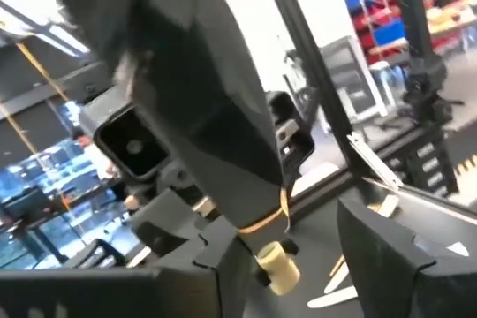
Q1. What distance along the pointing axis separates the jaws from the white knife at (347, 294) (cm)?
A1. 20.5

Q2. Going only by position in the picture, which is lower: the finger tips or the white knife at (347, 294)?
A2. the white knife at (347, 294)

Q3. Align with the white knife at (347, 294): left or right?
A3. right

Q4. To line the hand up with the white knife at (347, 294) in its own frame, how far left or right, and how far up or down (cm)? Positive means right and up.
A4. (9.4, -24.5)

